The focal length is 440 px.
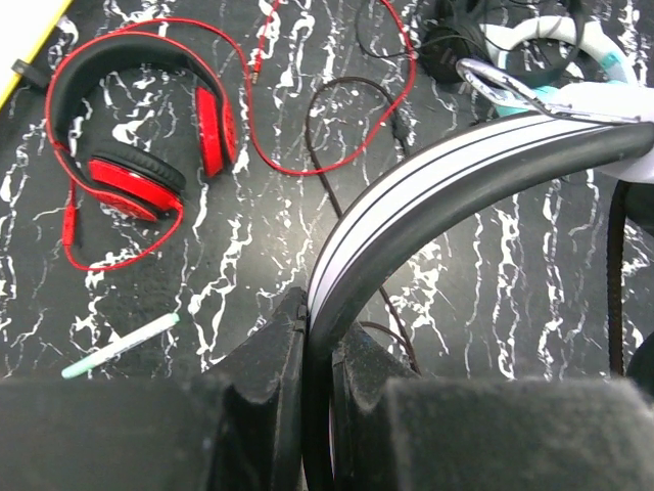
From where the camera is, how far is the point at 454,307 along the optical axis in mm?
509

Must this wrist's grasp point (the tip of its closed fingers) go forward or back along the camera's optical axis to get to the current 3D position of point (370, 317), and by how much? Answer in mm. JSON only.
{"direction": "forward", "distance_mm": 344}

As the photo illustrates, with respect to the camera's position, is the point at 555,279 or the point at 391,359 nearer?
the point at 391,359

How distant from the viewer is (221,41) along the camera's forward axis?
0.499 meters

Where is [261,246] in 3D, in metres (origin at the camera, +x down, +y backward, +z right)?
(0.001, -0.483, -0.072)

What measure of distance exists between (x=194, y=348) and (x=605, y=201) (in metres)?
0.523

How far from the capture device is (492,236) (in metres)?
0.525

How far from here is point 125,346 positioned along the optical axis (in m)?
0.445

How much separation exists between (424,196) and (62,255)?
462 millimetres

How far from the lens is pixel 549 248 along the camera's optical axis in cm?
53.4

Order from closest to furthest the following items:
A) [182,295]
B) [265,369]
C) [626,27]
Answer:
[265,369], [182,295], [626,27]

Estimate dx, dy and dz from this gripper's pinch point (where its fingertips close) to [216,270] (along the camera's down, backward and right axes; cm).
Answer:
(0.8, -32.4, -11.5)

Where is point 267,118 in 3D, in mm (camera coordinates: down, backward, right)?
(-143, -498, -67)

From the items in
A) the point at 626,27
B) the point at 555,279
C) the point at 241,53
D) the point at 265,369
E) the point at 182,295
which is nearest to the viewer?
the point at 265,369

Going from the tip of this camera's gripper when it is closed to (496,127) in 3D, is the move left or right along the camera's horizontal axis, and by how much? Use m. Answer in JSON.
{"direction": "right", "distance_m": 0.042}

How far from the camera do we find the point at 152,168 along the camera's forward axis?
394mm

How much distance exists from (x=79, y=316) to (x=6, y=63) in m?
0.259

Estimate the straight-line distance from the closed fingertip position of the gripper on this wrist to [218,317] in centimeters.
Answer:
34.3

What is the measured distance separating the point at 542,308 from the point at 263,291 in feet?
1.083

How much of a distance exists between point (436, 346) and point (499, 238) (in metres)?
0.148

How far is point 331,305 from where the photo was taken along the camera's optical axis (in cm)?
9.8

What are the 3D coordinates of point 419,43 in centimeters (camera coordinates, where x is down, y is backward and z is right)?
(-24.4, -53.5, 11.2)

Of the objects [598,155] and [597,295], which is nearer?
[598,155]

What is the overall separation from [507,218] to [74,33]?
1.745 ft

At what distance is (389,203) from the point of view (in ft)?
0.330

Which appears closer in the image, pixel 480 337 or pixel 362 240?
pixel 362 240

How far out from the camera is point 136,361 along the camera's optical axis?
0.451 metres
